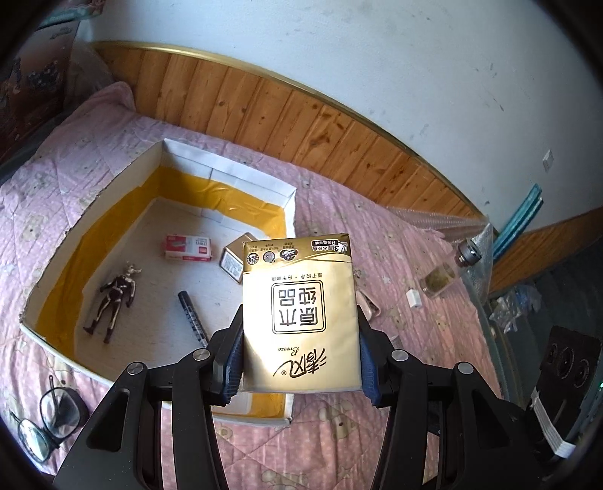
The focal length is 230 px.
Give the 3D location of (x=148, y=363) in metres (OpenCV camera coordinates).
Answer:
(-0.168, 0.127, 0.198)

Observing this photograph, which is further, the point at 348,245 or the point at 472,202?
the point at 472,202

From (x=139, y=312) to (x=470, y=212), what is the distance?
3.619 feet

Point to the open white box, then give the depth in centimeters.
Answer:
(226, 168), 31.0 centimeters

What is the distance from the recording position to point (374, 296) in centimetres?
45.2

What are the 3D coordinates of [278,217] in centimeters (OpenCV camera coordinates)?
(-3.2, -5.2, 36.8)

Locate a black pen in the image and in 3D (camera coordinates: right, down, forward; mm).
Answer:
(193, 315), at (-127, 79, 254)

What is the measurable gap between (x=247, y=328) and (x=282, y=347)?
1.7 centimetres

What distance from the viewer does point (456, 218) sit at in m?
0.80

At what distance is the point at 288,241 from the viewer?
0.11 metres

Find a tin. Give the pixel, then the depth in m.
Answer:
(234,260), 0.306 m

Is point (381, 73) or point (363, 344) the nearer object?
point (363, 344)

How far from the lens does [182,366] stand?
6.8cm

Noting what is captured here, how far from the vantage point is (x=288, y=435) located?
0.703ft

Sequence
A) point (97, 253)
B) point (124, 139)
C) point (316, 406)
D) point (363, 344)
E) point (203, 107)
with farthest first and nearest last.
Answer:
1. point (203, 107)
2. point (124, 139)
3. point (316, 406)
4. point (97, 253)
5. point (363, 344)

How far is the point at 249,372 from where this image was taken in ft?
0.29

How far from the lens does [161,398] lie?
0.06 metres

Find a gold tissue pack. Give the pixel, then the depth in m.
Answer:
(300, 287), 0.099 m

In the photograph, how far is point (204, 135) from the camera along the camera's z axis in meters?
0.56

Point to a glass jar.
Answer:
[439,281]

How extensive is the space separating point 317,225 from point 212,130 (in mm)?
409

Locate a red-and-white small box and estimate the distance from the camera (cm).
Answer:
[189,247], 30.8 cm

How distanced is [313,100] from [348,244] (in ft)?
1.88
